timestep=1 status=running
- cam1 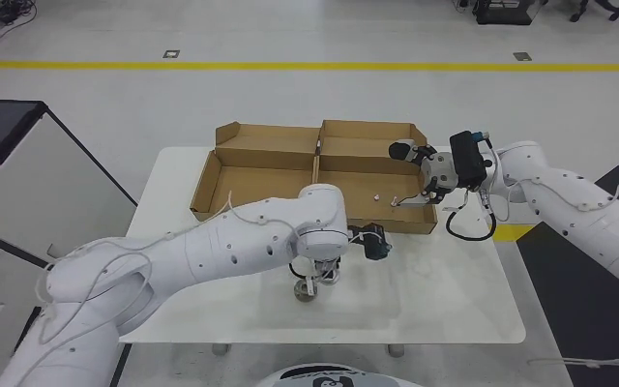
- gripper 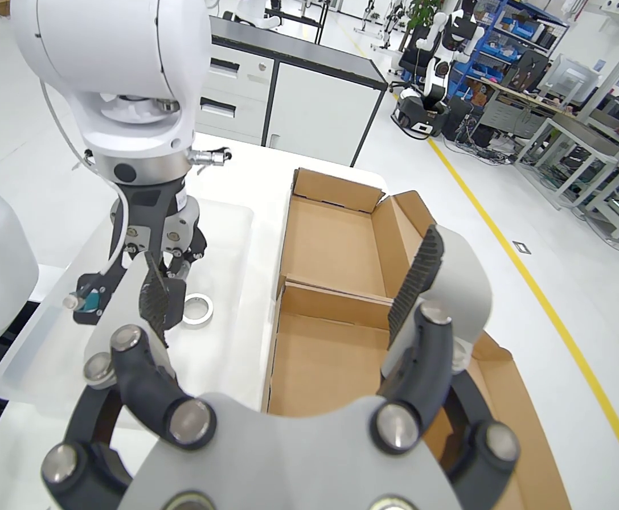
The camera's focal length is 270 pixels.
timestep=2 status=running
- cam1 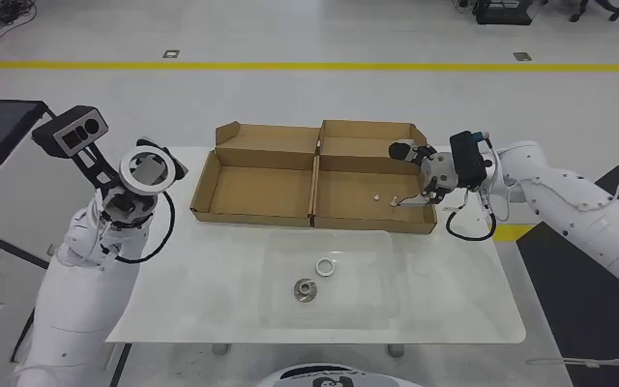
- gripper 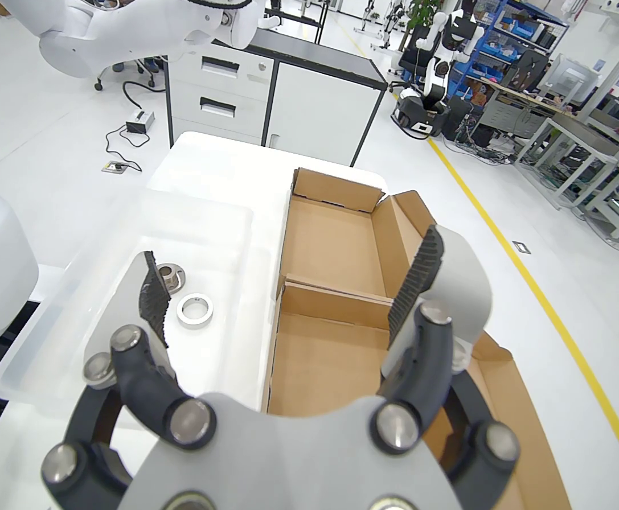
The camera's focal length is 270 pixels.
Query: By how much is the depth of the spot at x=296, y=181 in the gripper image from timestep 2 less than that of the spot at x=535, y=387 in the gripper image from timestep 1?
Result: 76.5 cm
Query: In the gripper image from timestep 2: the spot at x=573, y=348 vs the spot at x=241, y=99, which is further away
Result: the spot at x=573, y=348
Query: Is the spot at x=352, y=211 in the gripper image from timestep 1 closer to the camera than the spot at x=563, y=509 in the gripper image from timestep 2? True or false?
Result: false
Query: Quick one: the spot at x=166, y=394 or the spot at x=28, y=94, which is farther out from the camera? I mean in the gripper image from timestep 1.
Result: the spot at x=28, y=94
